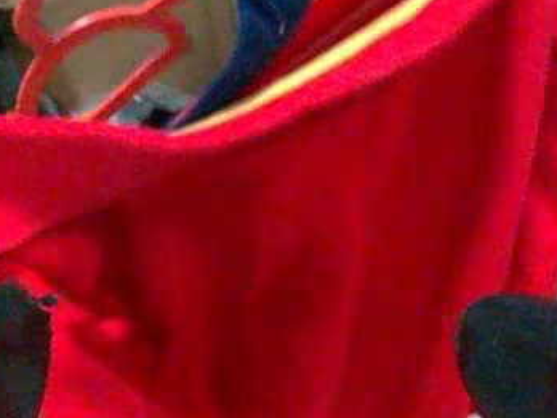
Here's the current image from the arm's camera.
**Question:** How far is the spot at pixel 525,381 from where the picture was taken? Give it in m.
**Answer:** Around 0.087 m.

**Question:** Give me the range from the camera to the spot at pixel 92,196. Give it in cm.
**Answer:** Around 24.7 cm.

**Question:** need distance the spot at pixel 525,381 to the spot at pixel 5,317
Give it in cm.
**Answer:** Around 7.0 cm.

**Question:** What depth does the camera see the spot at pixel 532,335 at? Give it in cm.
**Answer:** Around 8.8 cm.

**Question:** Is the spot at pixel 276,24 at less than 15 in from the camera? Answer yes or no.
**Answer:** Yes.

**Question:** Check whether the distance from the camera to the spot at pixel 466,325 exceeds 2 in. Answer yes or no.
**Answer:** Yes.

